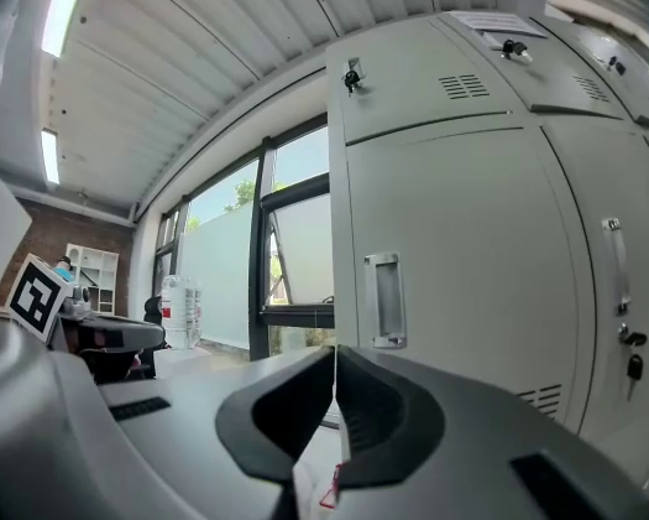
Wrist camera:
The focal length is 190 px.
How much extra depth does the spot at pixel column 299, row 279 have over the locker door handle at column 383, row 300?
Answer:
About 1.09 m.
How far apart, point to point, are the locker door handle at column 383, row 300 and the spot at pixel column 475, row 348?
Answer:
About 0.11 m.
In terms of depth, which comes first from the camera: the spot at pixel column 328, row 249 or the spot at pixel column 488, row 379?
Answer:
The spot at pixel column 488, row 379.
